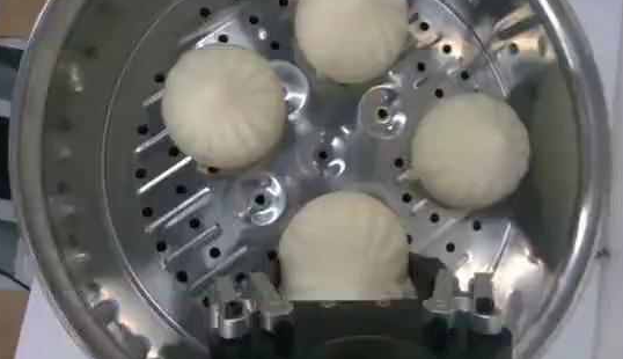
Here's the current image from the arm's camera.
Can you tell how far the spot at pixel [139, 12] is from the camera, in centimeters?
23.2

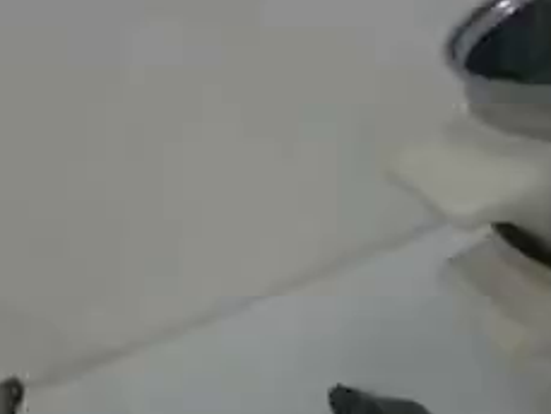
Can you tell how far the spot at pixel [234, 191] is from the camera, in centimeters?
66.7

